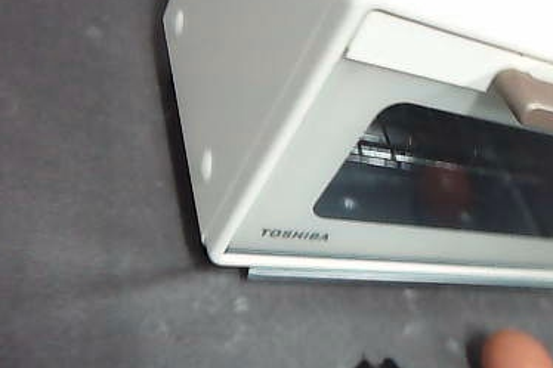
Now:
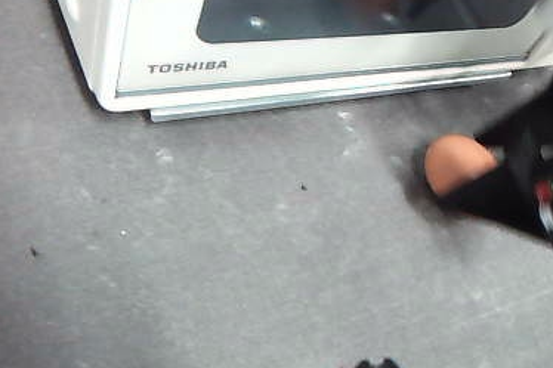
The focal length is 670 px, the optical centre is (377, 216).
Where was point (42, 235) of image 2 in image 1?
[115, 361]
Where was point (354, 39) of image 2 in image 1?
[435, 226]
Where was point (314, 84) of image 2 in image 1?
[390, 261]
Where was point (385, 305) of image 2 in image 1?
out of view
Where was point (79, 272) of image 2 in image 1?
out of view
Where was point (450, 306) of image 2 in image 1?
out of view
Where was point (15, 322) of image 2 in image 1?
out of view
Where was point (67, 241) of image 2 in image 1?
out of view
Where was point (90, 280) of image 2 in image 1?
out of view
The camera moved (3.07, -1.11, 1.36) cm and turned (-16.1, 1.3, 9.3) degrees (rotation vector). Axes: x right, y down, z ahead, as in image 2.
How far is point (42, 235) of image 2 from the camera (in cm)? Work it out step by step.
Same point in image 1: (115, 361)
Lens distortion: small
Without the rotation = (115, 361) rotated by (16.1, -1.3, -9.3) degrees = (117, 212)
Shift in x = 117 - 42 = 75 px
Pixels from centre = 117 - 377 = -260 px
Depth = (focal length × move right - pixels from centre × move ahead) / shift = (670 × 3.07 - (-260) × 1.36) / 75 = (2056.9 - (-353.6)) / 75 = 2410.5 / 75 = 32.1 cm
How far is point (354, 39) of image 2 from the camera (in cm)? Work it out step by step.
Same point in image 1: (435, 226)
Lens distortion: small
Without the rotation = (435, 226) rotated by (16.1, -1.3, -9.3) degrees = (407, 26)
Shift in x = 407 - 354 = 53 px
Pixels from centre = 407 - 377 = 30 px
Depth = (focal length × move right - pixels from centre × move ahead) / shift = (670 × 3.07 - 30 × 1.36) / 53 = (2056.9 - 40.8) / 53 = 2016.1 / 53 = 38.0 cm
